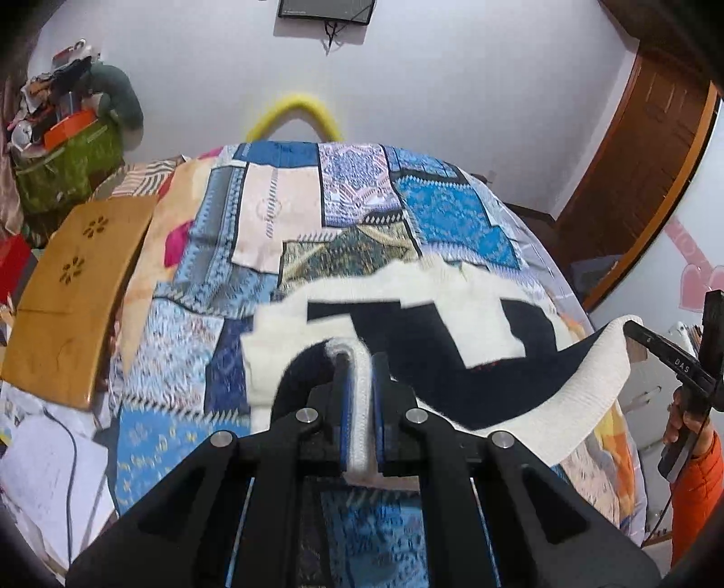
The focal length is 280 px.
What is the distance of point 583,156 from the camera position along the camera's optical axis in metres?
1.497

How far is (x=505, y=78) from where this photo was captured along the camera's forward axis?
1069 millimetres

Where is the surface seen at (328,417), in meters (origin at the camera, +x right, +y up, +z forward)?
(-0.010, -0.038, 0.077)

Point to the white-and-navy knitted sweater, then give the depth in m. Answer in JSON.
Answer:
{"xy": [407, 326], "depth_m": 0.287}

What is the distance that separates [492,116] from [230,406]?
1.792 metres

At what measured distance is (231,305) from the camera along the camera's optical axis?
359 mm

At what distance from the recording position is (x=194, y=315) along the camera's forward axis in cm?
31.5

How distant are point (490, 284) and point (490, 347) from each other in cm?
10.8

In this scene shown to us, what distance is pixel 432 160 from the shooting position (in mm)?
689

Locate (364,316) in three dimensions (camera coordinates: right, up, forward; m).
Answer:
(0.001, -0.026, 0.292)

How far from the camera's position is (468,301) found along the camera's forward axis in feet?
1.099

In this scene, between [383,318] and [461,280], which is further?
[461,280]

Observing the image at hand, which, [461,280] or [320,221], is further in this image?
[320,221]

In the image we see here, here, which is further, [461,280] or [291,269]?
[291,269]

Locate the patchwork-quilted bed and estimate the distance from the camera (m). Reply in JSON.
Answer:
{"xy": [272, 226], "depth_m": 0.502}

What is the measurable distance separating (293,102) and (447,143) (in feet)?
2.924

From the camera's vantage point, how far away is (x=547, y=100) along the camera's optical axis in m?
1.163

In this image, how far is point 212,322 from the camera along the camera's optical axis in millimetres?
321

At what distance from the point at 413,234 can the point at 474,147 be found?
1.380m
